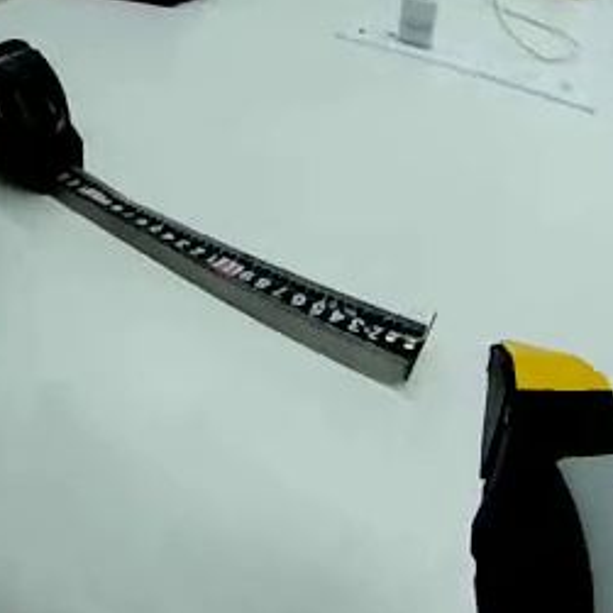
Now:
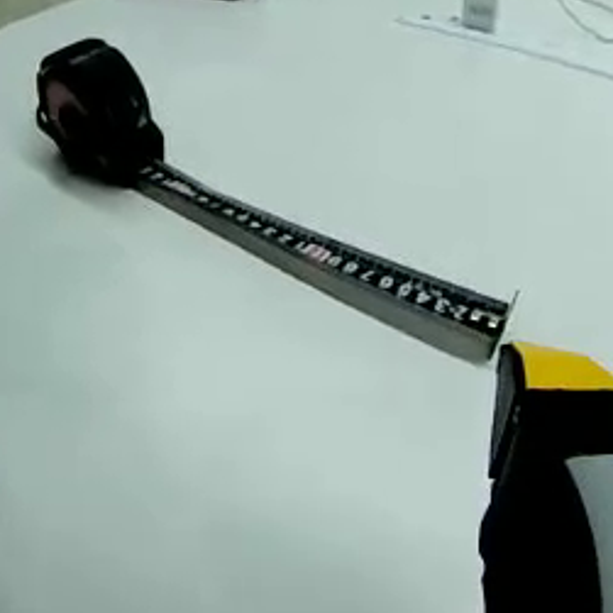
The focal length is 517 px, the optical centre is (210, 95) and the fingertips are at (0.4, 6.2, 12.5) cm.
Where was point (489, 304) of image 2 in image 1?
[406, 326]
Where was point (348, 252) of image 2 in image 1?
[261, 268]
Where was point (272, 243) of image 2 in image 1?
[184, 255]
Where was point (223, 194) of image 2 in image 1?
[138, 203]
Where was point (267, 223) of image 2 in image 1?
[181, 235]
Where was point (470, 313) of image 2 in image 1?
[385, 334]
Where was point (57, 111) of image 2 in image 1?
out of view
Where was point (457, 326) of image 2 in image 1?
[372, 346]
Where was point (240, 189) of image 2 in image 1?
[156, 199]
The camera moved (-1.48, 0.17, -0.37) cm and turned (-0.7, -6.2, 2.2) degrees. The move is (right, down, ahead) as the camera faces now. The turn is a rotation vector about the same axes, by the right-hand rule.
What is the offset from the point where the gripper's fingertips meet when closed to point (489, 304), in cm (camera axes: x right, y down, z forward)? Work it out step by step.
Same point in image 1: (406, 326)
Lens distortion: too large to triangulate
Estimated depth ≈ 19.4 cm
Right of the camera ≈ 12.5 cm
Down from the camera ≈ 9.4 cm
From the fingertips = (right, down, depth) − fingertips = (12.5, 9.4, 19.4) − (0.4, 6.2, 12.5) = (12.1, 3.2, 6.9) cm
Is that point where the fingertips would close? no
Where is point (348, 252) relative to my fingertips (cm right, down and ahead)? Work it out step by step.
Same point in image 1: (261, 268)
Lens distortion: too large to triangulate
Estimated depth ≈ 24.5 cm
Right of the camera ≈ 6.9 cm
Down from the camera ≈ 7.9 cm
From the fingertips = (right, down, depth) − fingertips = (6.9, 7.9, 24.5) − (0.4, 6.2, 12.5) = (6.5, 1.7, 12.0) cm
Is that point where the fingertips would close? no
